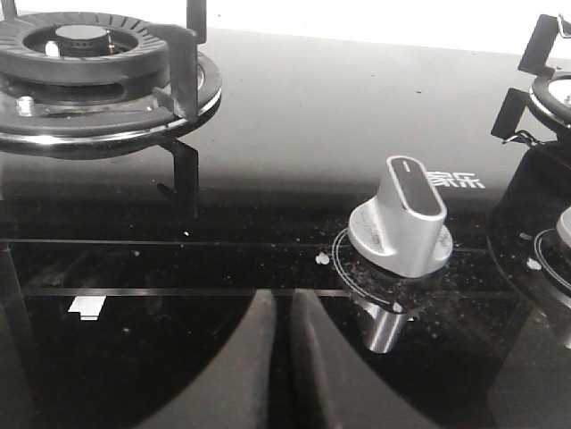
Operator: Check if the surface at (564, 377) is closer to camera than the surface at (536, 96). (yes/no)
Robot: Yes.
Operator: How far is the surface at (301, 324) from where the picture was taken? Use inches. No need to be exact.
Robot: 4 inches.
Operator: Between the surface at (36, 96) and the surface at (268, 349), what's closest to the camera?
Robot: The surface at (268, 349).
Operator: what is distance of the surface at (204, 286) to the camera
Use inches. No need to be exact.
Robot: 7 inches.
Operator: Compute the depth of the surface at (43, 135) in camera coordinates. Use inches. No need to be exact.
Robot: 10 inches.
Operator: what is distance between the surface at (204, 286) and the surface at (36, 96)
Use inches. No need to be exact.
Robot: 7 inches.
